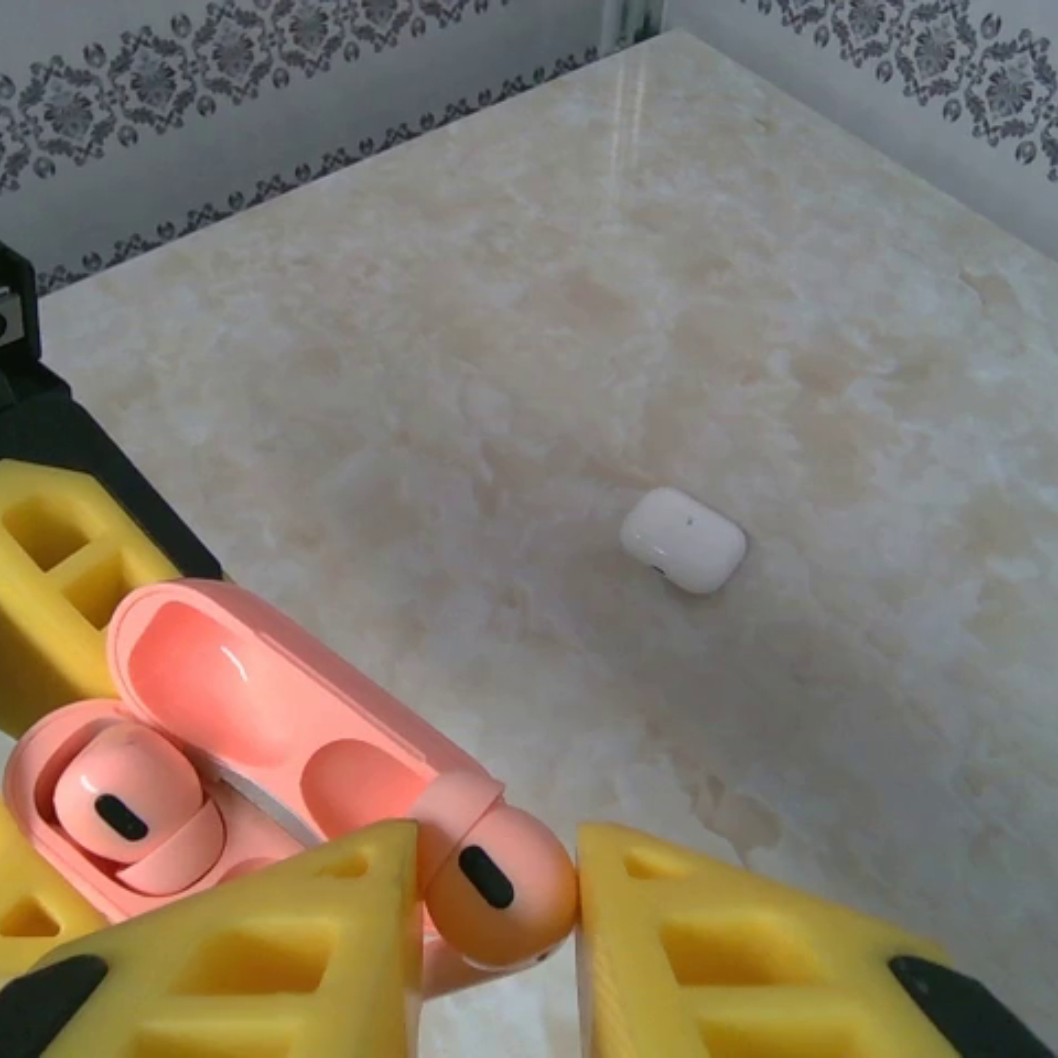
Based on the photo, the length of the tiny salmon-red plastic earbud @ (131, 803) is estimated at 2.1cm.
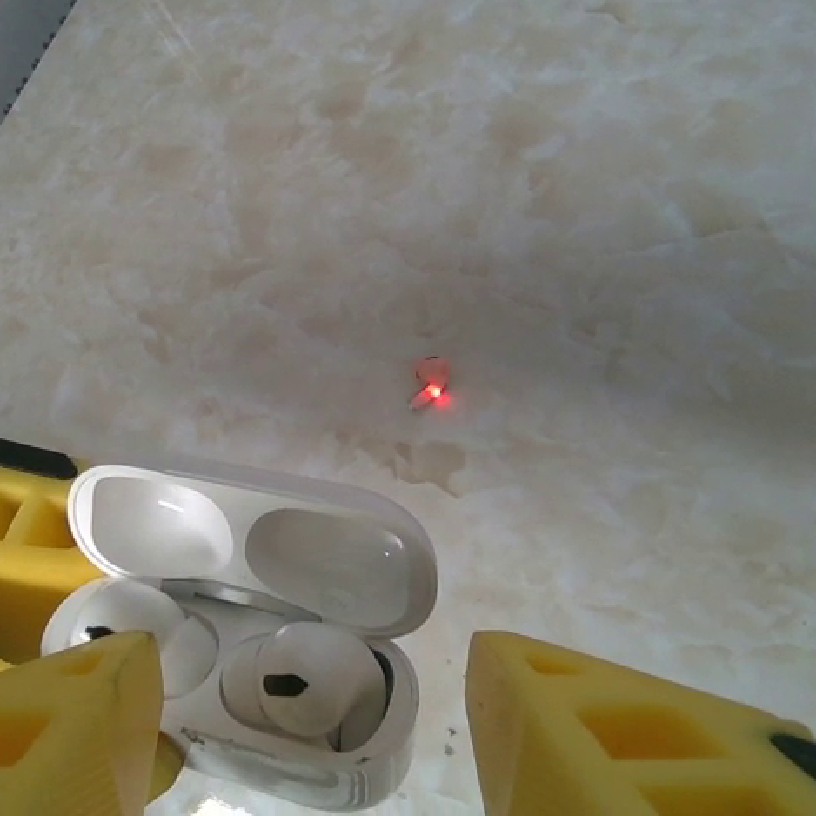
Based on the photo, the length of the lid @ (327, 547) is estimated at 5.8cm.
